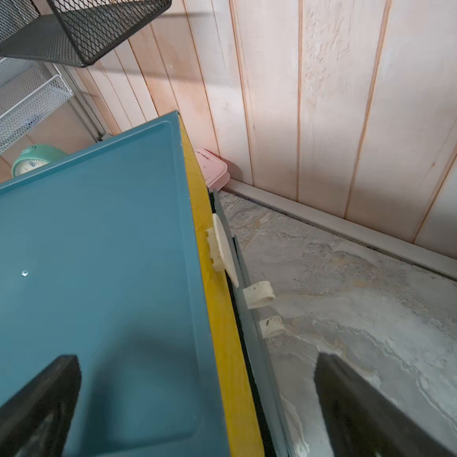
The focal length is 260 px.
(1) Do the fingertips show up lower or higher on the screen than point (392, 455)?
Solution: Higher.
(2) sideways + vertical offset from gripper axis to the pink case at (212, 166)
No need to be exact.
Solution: 2 cm to the right, 4 cm down.
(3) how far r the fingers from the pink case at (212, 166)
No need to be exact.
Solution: 38 cm.
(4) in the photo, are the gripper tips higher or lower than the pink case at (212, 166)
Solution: Lower.
